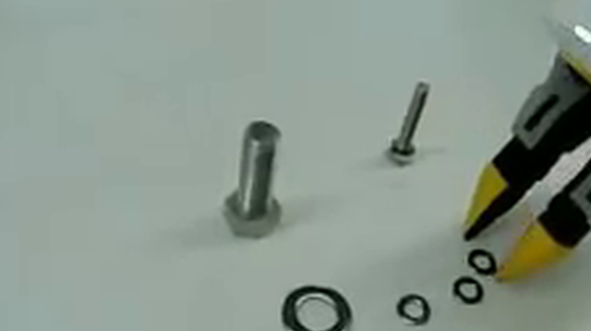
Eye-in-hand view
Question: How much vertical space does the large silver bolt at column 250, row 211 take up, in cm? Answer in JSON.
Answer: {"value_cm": 6.6}

